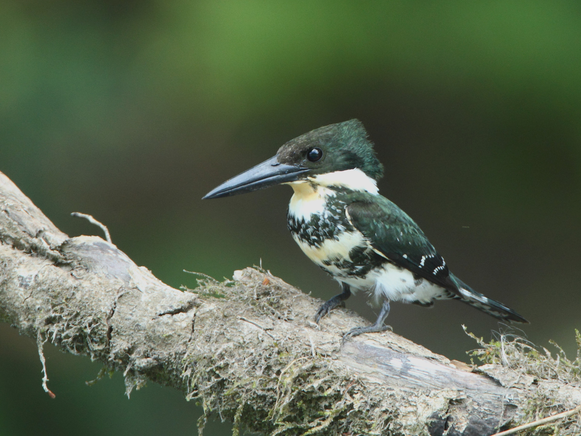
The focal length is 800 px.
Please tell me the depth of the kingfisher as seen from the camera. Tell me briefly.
Maybe 38.1cm.
